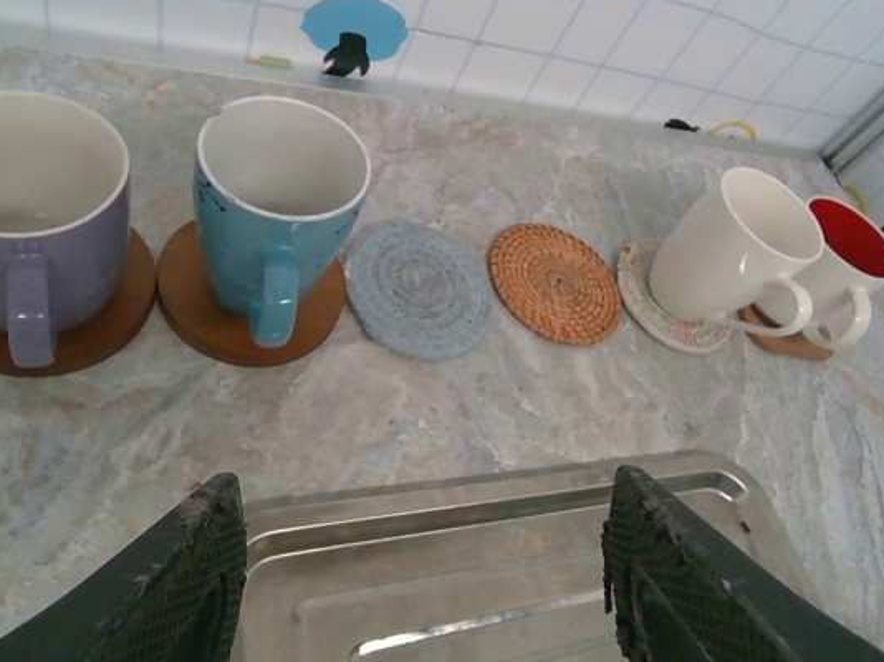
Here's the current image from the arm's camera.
After a forward step of 60 cm, would the gripper's fingertips sit beyond the orange woven coaster at pixel (553, 282)? Answer: Yes.
which way does the blue cup at pixel (280, 166) need to move to get to the white cup at pixel (747, 235)? left or right? Answer: Right.
Toward which side of the frame must the purple cup at pixel (12, 177) be moved to get to the grey-blue coaster at pixel (421, 290)? Say left or right. Answer: Right.
quick one: gripper goes right, does it move toward the orange woven coaster at pixel (553, 282)? Answer: Yes.
compared to the purple cup at pixel (12, 177), is the orange woven coaster at pixel (553, 282) farther from or closer to the camera? Answer: Farther.
